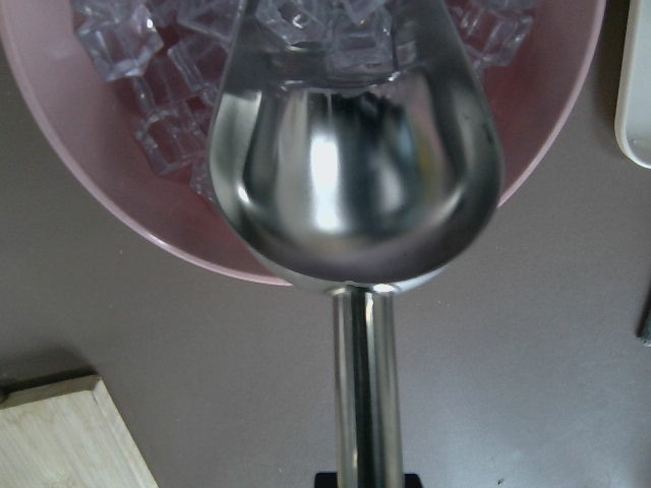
[request] Does the camera see pixel (x=632, y=245) at a greater distance than pixel (x=315, y=61)?
[reply] yes
[request] What depth does the camera see pixel (x=182, y=166) at (cm)?
[reply] 22.1 cm
[request] Give me the range from the camera to pixel (x=609, y=100). (in cm)
[reply] 27.8 cm
[request] Please tell me the depth of pixel (x=515, y=205) as seen from the camera. (in cm)
[reply] 30.1 cm
[request] Depth check: which is nearer the camera, pixel (x=350, y=443) or pixel (x=302, y=193)?
[reply] pixel (x=350, y=443)
